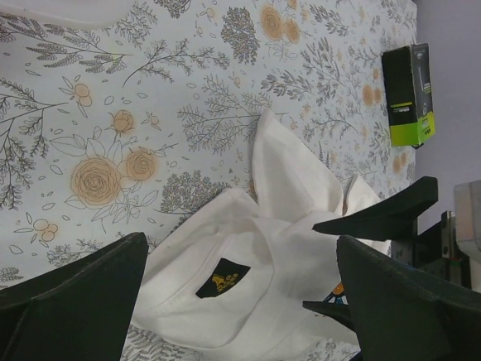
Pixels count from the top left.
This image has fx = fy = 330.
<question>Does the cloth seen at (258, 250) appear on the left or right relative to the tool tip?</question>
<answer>Right</answer>
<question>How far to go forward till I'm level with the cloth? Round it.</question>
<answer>8 centimetres</answer>
